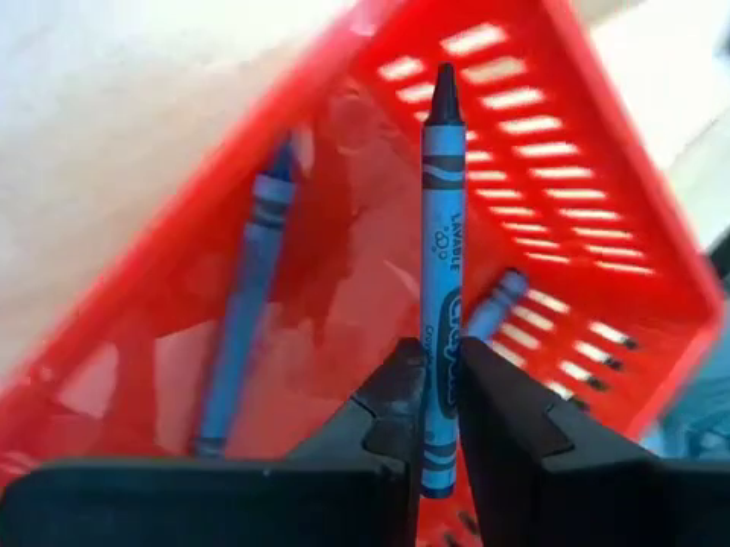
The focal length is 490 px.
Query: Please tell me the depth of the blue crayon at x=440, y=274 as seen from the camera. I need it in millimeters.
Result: Estimated at 92 millimeters.
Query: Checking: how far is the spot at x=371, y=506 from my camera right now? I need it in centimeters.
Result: Its depth is about 3.4 centimeters.
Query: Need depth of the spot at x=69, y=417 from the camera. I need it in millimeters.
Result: I'd say 119 millimeters.
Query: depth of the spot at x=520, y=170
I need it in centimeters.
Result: Close to 11.4 centimeters.
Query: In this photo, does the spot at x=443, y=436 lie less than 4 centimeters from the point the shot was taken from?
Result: No.
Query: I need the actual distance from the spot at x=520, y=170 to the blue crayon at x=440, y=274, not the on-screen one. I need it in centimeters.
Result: Around 4.0 centimeters, point to point.
